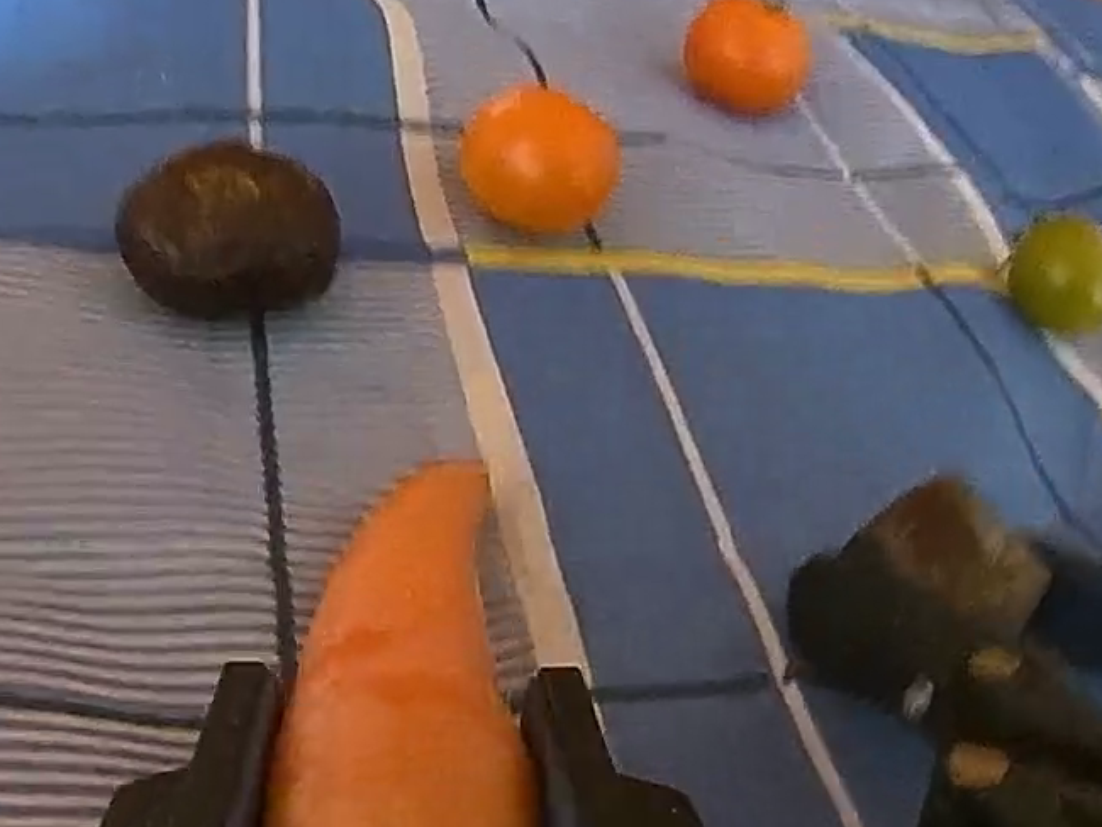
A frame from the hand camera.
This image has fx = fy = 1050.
Which side of the green fruit at 1062,270, left or right from the camera's view, can a gripper come in from sideways with no risk of bumping the orange carrot?
=> Right
Would nudging the orange carrot leftward in the camera's view give it more room from the green fruit at 1062,270?
=> Yes
If you spun the picture half a turn, which of the dark round fruit at 228,227 or the orange carrot would sit lower in the frame?
=> The dark round fruit
Turn the image a quarter turn counterclockwise. Which of the green fruit at 1062,270 or the orange carrot would then be further right?
=> The orange carrot
